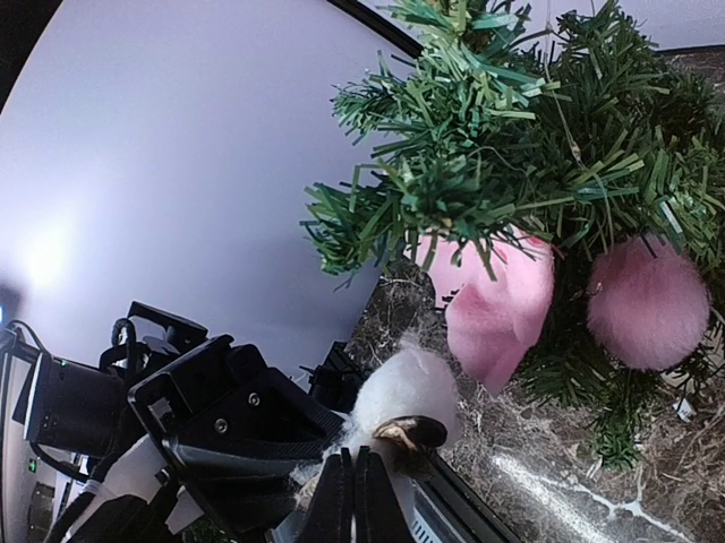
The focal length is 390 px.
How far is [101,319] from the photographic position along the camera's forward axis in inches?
27.67

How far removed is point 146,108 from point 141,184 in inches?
6.18

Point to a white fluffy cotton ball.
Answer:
[410, 385]

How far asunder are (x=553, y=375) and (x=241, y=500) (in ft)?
0.47

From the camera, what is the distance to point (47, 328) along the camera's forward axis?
0.66 meters

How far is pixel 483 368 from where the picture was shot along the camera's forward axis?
14.3 centimetres

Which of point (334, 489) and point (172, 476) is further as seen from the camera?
point (172, 476)

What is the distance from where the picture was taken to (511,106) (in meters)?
0.09

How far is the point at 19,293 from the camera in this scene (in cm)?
61.7

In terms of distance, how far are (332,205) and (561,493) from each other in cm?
42.3

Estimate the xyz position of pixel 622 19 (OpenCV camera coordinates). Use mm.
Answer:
(110, -103, 107)

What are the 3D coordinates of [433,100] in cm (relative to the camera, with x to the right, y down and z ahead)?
(2.7, -5.7, 11.8)

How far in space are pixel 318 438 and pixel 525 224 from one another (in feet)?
0.37

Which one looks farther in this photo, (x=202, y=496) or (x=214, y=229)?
(x=214, y=229)

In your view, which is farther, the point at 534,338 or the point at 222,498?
the point at 222,498

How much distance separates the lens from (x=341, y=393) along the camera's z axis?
0.72 meters

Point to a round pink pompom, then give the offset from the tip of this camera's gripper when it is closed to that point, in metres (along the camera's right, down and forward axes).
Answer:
(648, 303), offset (0.107, -0.041, 0.019)

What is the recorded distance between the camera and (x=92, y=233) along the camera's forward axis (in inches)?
26.11

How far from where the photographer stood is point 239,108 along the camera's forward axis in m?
0.73
